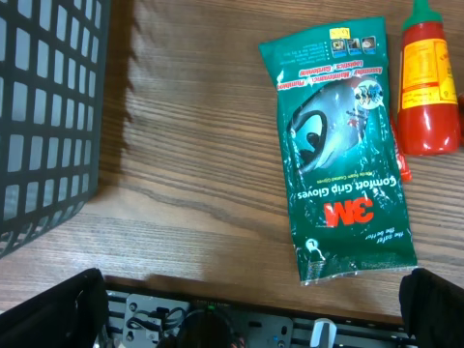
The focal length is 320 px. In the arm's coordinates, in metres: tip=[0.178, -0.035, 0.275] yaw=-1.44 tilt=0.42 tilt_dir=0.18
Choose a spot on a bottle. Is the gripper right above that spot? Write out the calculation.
Bottle: at (428, 122)
Going straight down, the gripper lands at: (262, 192)
Gap right in the image ≈ 0.172 m
Gap up in the image ≈ 0.081 m
Image right, in the arm's axes = (cos(yaw), sin(yaw)) = (cos(-1.44), sin(-1.44)) = (0.130, -0.991)
Image up, in the arm's axes = (-sin(yaw), cos(yaw)) = (0.991, 0.130)
Move = gap right × image right + gap up × image up = 0.172 × (0.130, -0.991) + 0.081 × (0.991, 0.130) = (0.103, -0.160) m
Goal = tip + move = (0.178, -0.035) + (0.103, -0.160) = (0.281, -0.195) m
Distance to move = √(0.103² + (-0.160)²) = 0.190 m
Lined up (within 0.02 m)? 0.190 ≥ 0.02, so no
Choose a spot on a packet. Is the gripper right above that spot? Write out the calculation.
Packet: at (326, 62)
Going straight down, the gripper lands at: (262, 192)
Gap right in the image ≈ 0.067 m
Gap up in the image ≈ 0.147 m
Image right, in the arm's axes = (cos(yaw), sin(yaw)) = (cos(-1.44), sin(-1.44)) = (0.130, -0.991)
Image up, in the arm's axes = (-sin(yaw), cos(yaw)) = (0.991, 0.130)
Move = gap right × image right + gap up × image up = 0.067 × (0.130, -0.991) + 0.147 × (0.991, 0.130) = (0.154, -0.047) m
Goal = tip + move = (0.178, -0.035) + (0.154, -0.047) = (0.332, -0.082) m
Distance to move = √(0.154² + (-0.047)²) = 0.161 m
Lined up (within 0.02 m)? 0.161 ≥ 0.02, so no
